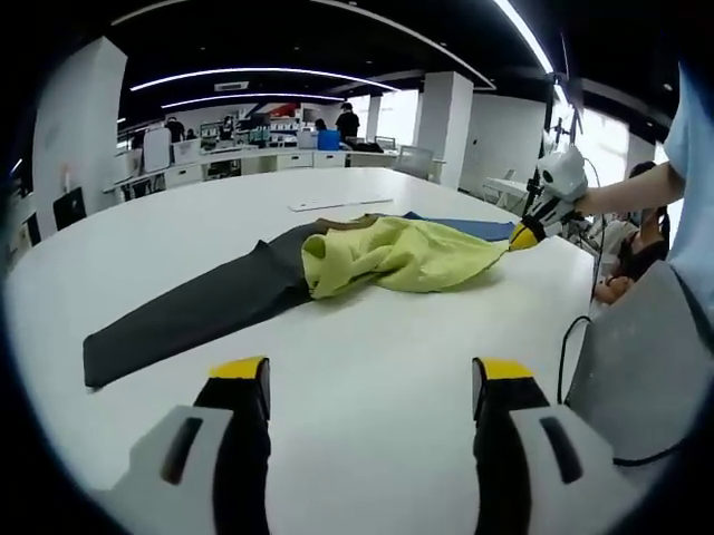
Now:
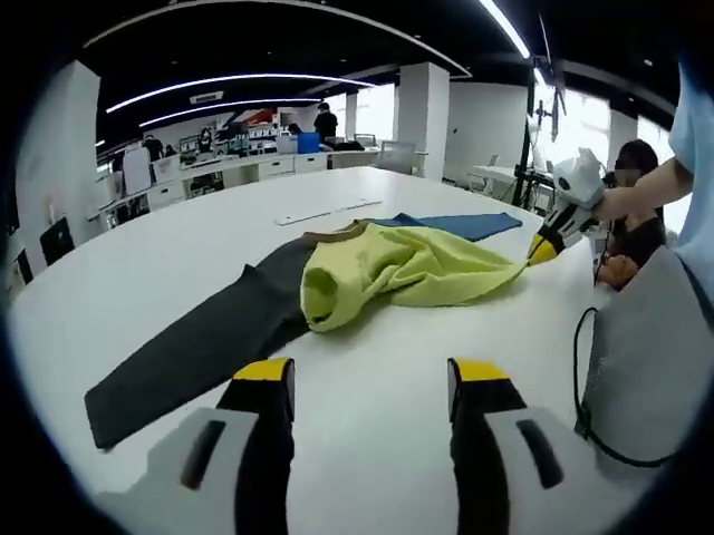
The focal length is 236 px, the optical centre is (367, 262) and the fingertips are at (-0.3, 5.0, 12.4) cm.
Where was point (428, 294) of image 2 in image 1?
[417, 280]
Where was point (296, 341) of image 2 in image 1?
[297, 307]
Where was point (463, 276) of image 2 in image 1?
[449, 264]
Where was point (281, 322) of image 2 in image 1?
[284, 290]
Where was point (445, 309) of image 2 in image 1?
[429, 294]
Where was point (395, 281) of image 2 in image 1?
[387, 263]
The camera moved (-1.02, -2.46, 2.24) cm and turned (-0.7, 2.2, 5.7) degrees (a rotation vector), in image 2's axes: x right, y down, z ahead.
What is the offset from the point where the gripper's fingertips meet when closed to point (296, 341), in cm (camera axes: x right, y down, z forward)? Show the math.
Match in image 1: (297, 307)
Lens distortion: too large to triangulate
Depth by eye: about 21.4 cm
Right of the camera: about -7.0 cm
Down from the camera: about 7.8 cm
From the fingertips = (right, down, depth) - fingertips = (-7.0, 7.8, 21.4) - (-0.3, 5.0, 12.4) = (-6.7, 2.8, 9.0) cm
If I closed now, would that point be between the fingertips? no
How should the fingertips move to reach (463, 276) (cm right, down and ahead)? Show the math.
Match in image 1: (449, 264)
Lens distortion: too large to triangulate
Depth by eye: about 27.1 cm
Right of the camera: about 11.7 cm
Down from the camera: about 1.8 cm
From the fingertips = (right, down, depth) - fingertips = (11.7, 1.8, 27.1) - (-0.3, 5.0, 12.4) = (12.0, -3.2, 14.7) cm
If I closed now, would that point be between the fingertips? no
